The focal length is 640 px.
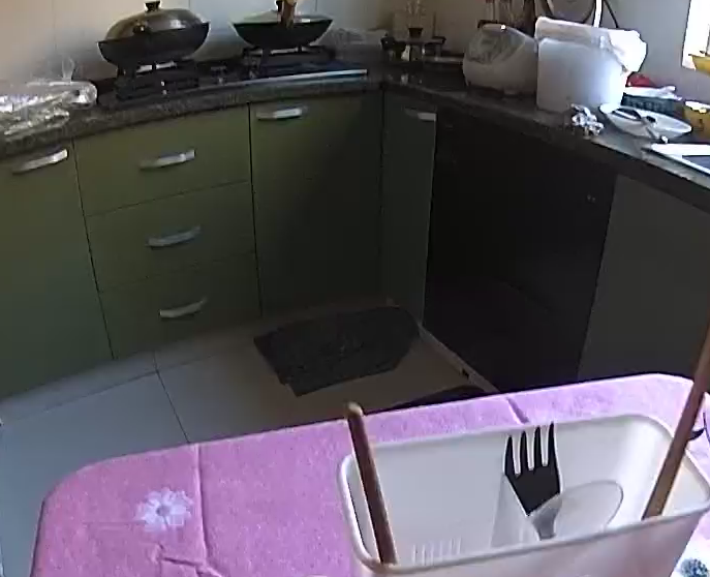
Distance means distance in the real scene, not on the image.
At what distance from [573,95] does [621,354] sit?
592mm

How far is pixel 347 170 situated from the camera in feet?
6.132

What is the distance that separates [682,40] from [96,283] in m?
1.689

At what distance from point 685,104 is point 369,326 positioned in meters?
1.149

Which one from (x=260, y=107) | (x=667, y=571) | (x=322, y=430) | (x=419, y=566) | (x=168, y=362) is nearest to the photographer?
(x=419, y=566)

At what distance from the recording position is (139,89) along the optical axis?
1694mm

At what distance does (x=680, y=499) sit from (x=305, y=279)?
5.813 ft

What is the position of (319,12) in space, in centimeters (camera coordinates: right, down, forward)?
(-15.5, -101.0, 216.6)

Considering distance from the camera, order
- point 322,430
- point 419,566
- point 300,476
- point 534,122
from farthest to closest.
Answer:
point 534,122 → point 322,430 → point 300,476 → point 419,566

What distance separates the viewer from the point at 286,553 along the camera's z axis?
387 millimetres

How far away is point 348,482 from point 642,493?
0.132 m

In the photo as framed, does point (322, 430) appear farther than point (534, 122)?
No

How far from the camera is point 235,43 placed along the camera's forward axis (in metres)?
2.004

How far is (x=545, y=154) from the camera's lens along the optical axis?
1.264 meters

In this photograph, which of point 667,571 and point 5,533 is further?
point 5,533

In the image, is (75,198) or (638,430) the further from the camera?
(75,198)

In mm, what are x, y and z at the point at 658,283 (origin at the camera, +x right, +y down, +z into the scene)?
(535, -27, 1048)

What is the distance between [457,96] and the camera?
151.6 cm

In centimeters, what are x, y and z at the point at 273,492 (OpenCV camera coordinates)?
(-6.1, 14.3, 43.7)

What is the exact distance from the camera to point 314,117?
1.752 meters

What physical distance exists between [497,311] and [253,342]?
0.817 metres

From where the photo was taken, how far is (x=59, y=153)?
1467 millimetres

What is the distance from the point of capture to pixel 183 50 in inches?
66.99
